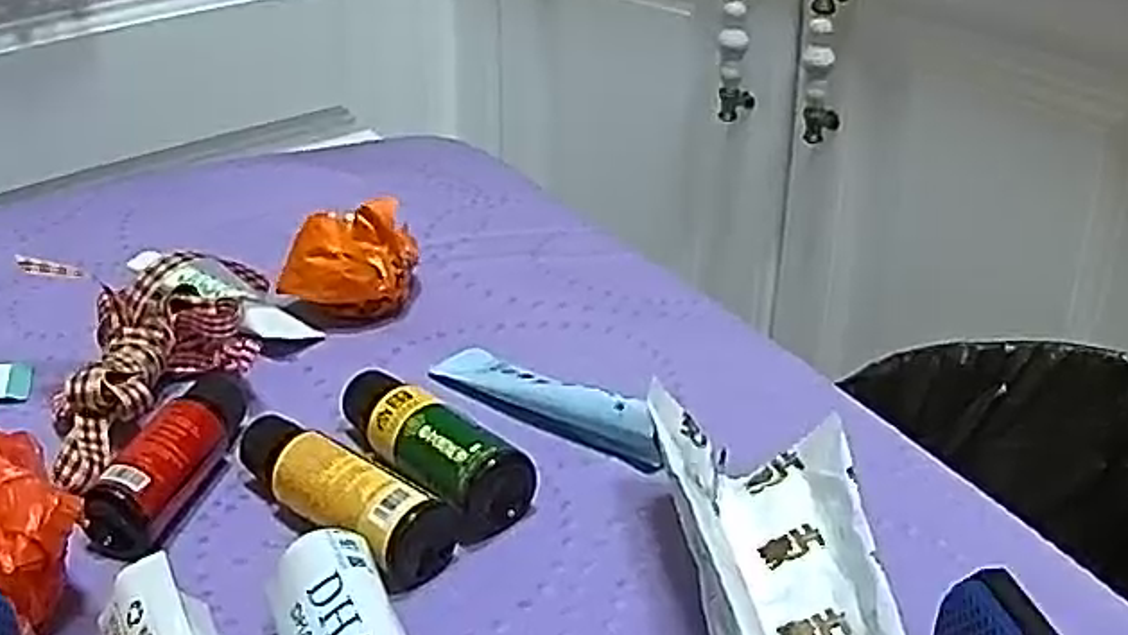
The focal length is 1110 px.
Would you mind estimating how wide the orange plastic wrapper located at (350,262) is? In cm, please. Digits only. 4.5
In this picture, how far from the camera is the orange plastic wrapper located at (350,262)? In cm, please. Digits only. 39.2
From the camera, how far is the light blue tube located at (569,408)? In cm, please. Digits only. 33.4
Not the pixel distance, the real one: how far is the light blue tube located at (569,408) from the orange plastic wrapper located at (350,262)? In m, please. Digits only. 0.104
